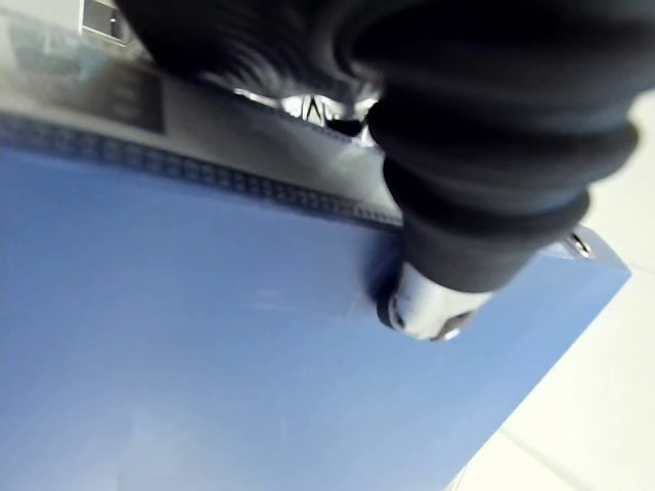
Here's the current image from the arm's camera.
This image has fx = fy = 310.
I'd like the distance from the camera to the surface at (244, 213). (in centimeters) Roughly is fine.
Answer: 7 centimeters
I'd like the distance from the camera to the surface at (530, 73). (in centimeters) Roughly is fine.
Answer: 4 centimeters
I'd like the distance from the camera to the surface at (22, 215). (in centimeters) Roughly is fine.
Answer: 5 centimeters
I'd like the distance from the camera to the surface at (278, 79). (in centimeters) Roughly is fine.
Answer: 7 centimeters
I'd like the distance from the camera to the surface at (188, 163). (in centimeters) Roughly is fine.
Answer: 6 centimeters
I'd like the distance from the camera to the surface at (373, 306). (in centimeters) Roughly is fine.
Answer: 10 centimeters
